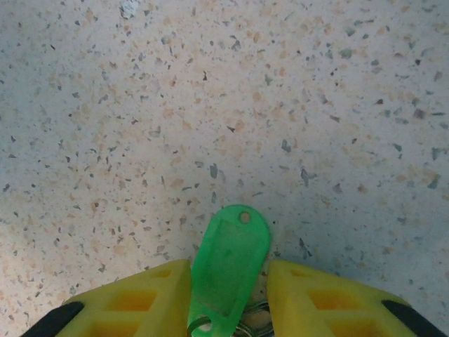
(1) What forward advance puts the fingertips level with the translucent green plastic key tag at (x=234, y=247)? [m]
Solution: 0.006 meters
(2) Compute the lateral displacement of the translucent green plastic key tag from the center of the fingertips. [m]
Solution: Right: 0.002 meters
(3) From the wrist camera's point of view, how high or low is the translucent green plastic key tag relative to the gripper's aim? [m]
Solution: Up: 0.006 meters
